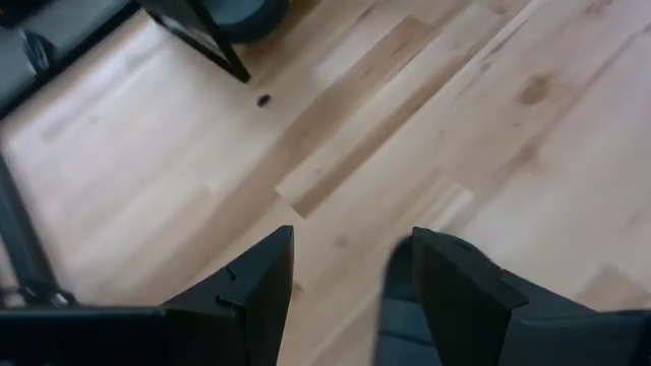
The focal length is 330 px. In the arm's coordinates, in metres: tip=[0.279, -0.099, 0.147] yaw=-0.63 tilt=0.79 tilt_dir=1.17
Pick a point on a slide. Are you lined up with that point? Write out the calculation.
Slide: pixel (401, 311)
Where the gripper would land if it went straight down: (387, 292)
Offset right in the picture ≈ 0.009 m
Offset up in the picture ≈ -0.014 m
Picture right, in the arm's axes = (cos(yaw), sin(yaw)) = (cos(-0.63), sin(-0.63)) = (0.808, -0.589)
Picture up, in the arm's axes = (-sin(yaw), cos(yaw)) = (0.589, 0.808)
Move = offset right × picture right + offset up × picture up = 0.009 × (0.808, -0.589) + (-0.014) × (0.589, 0.808) = (-0.001, -0.017) m
Goal = tip + move = (0.279, -0.099) + (-0.001, -0.017) = (0.278, -0.116) m
Length of the move = √((-0.001)² + (-0.017)²) = 0.017 m
Lined up (within 0.02 m)? 0.017 < 0.02, so yes
